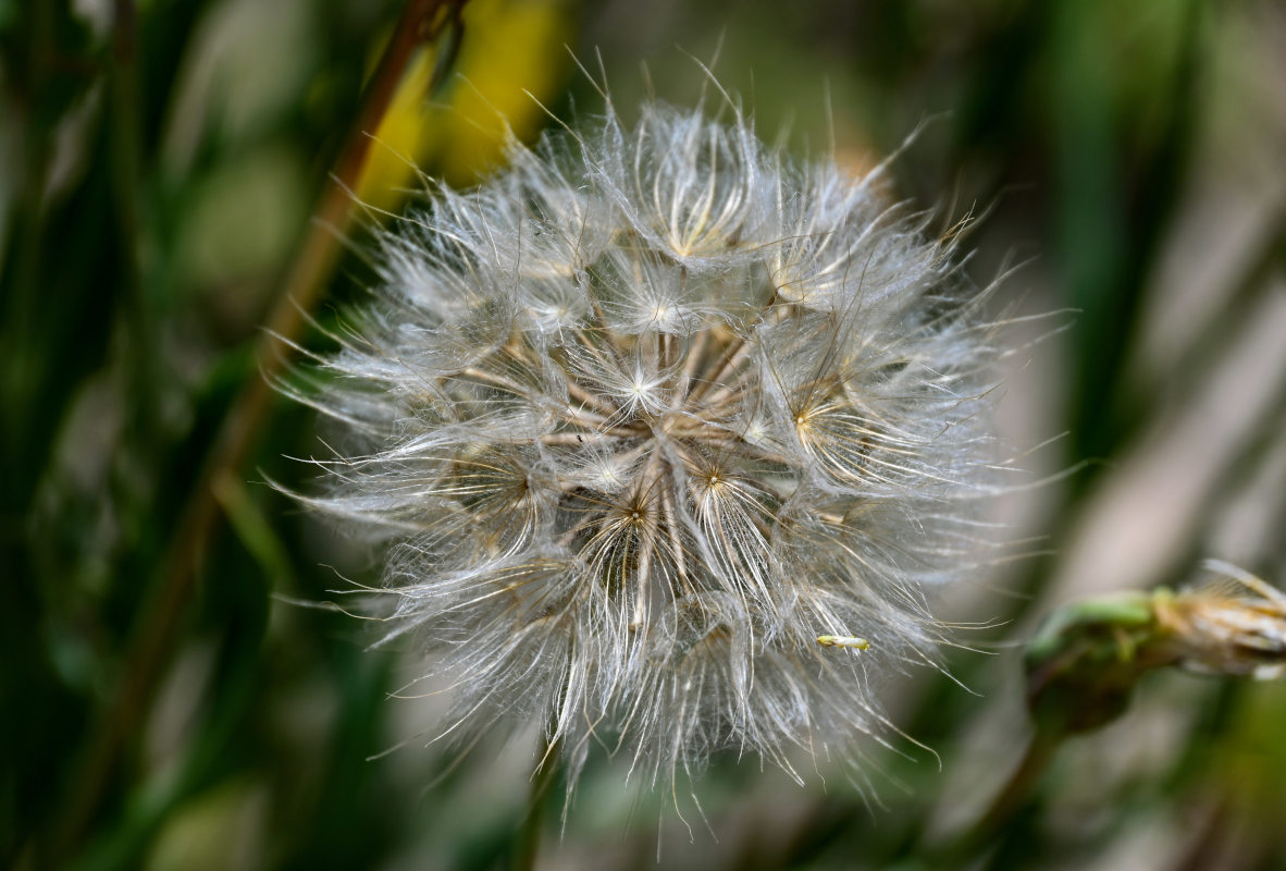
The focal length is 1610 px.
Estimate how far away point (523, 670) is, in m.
0.09
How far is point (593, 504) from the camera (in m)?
0.09
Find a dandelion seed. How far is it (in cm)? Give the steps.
Location: (665, 443)
Edge pixels: (382, 283), (942, 633)
Span in the image = sqrt((942 - 382)**2 + (633 - 283)**2) = 660 px
Actual span ~ 3.8 cm
Depth = focal length * actual span / span in the image = 1610 * 3.8 / 660 = 9.3 cm
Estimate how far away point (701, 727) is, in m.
0.09
